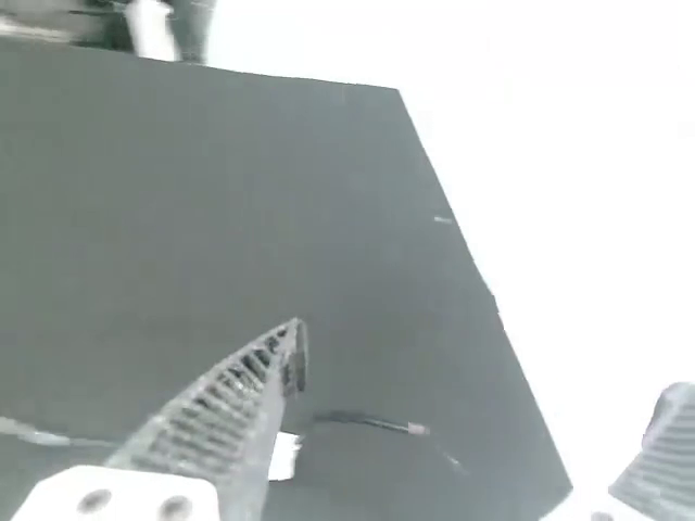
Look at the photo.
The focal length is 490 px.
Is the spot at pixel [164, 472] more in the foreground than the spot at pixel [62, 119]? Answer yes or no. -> Yes
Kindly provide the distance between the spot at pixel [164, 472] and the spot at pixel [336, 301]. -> 341 mm
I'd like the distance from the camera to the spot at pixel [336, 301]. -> 419 mm
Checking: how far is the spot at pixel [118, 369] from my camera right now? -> 329 mm
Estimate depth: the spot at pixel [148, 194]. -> 386 mm
